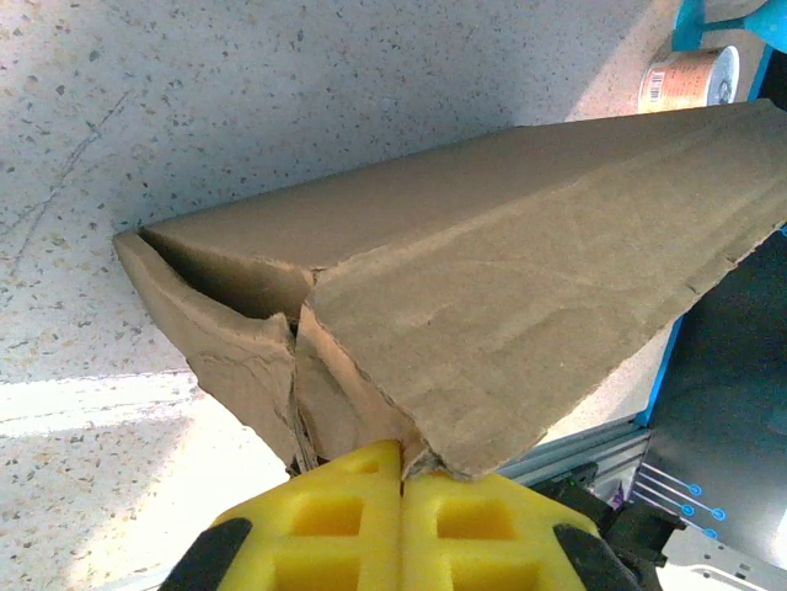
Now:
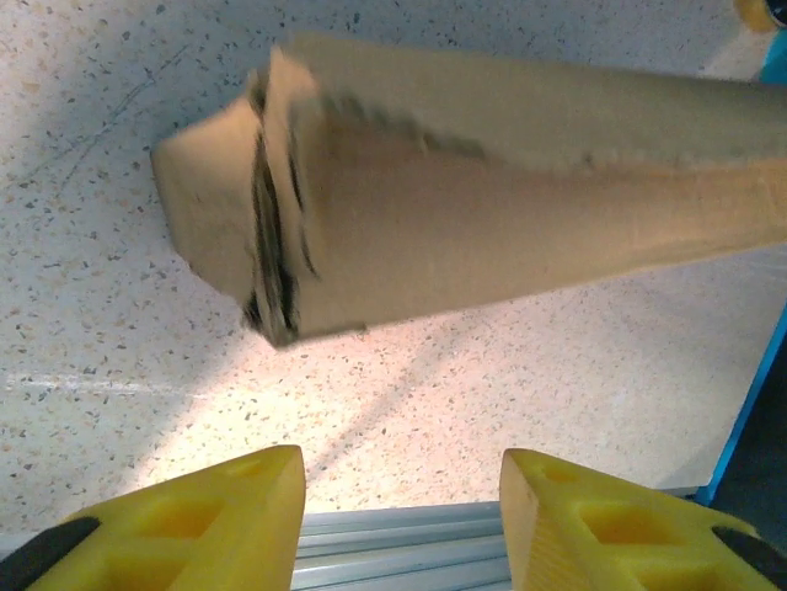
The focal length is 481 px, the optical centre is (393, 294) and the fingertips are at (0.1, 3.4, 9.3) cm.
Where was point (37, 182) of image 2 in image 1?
out of view
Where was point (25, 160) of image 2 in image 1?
out of view
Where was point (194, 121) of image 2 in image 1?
[147, 169]
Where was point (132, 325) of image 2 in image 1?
[112, 386]
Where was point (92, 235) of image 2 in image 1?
[58, 306]
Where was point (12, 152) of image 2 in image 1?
out of view
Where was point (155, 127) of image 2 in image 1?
[107, 182]
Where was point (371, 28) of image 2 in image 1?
[316, 44]
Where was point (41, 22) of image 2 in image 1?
out of view
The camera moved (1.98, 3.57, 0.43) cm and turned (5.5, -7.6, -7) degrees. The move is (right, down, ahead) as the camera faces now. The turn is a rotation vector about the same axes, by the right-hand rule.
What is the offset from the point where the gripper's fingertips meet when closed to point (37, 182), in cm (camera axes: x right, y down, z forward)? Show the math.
Same point in image 1: out of view, so can't triangulate
Estimated depth ≈ 20.0 cm
Right of the camera ≈ -15.0 cm
Down from the camera ≈ -4.7 cm
From the fingertips = (right, down, depth) - fingertips = (-15.0, -4.7, 20.0) - (0.1, 3.4, 9.3) = (-15.1, -8.1, 10.7) cm
Between the fingers? no
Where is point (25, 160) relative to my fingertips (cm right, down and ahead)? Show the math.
Same point in image 1: out of view, so can't triangulate
Estimated depth ≈ 19.6 cm
Right of the camera ≈ -15.2 cm
Down from the camera ≈ -5.5 cm
From the fingertips = (right, down, depth) - fingertips = (-15.2, -5.5, 19.6) - (0.1, 3.4, 9.3) = (-15.3, -8.9, 10.3) cm
Between the fingers? no
